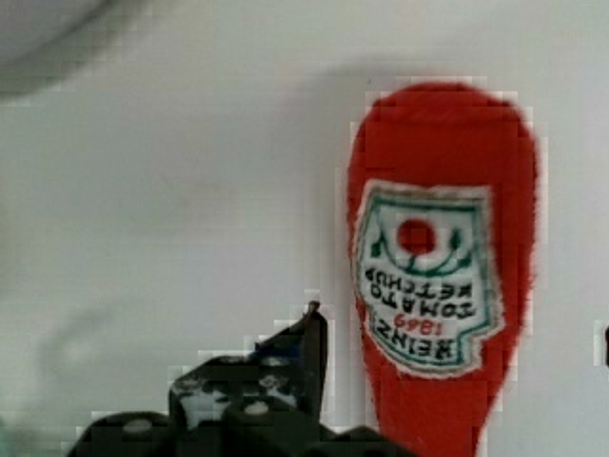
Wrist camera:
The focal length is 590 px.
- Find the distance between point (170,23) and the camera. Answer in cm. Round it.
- Close to 22 centimetres.
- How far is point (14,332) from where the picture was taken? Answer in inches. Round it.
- Maybe 9 inches.
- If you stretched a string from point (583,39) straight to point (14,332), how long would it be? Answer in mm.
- Looks like 241 millimetres.
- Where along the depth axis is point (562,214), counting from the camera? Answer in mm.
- It's about 212 millimetres away.
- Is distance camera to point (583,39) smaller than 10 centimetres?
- No
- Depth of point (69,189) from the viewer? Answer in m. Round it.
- Close to 0.23 metres.
